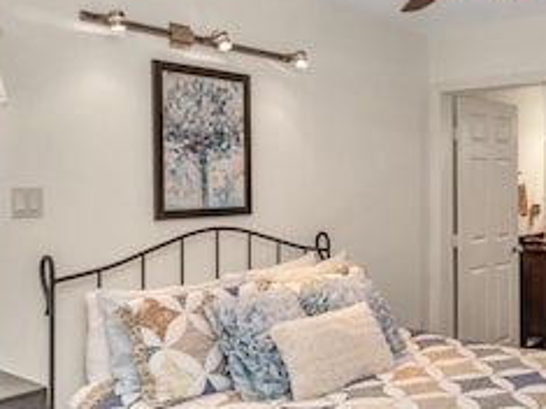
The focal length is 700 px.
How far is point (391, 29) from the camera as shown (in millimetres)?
4339

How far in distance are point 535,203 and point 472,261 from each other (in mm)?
1620

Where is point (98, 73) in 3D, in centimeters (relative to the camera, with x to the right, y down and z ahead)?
(-69, -54, 302)

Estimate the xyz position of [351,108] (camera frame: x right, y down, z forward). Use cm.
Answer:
(48, -56, 408)

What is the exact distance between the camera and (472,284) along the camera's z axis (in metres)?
4.80

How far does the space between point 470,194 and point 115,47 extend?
107 inches

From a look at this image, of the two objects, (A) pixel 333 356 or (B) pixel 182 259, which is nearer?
(A) pixel 333 356

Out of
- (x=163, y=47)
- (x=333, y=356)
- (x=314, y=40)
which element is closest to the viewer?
(x=333, y=356)

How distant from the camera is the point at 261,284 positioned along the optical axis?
9.86 ft

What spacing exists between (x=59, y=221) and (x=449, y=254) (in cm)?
266

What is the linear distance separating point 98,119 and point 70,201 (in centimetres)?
35

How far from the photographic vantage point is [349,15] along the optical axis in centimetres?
406

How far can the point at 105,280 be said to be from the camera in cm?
305

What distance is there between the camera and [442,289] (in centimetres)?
461

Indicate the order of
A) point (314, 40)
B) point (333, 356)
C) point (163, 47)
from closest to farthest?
point (333, 356) < point (163, 47) < point (314, 40)

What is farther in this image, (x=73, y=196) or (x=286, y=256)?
(x=286, y=256)

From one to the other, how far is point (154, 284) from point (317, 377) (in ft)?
3.22

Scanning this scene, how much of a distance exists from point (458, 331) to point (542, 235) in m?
1.60

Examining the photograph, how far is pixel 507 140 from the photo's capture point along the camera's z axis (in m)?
5.17

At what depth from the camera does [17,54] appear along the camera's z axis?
2.80 meters

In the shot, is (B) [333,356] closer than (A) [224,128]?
Yes

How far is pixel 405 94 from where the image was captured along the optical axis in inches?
175

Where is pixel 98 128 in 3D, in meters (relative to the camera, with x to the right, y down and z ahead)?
(-0.69, -0.31, 3.02)
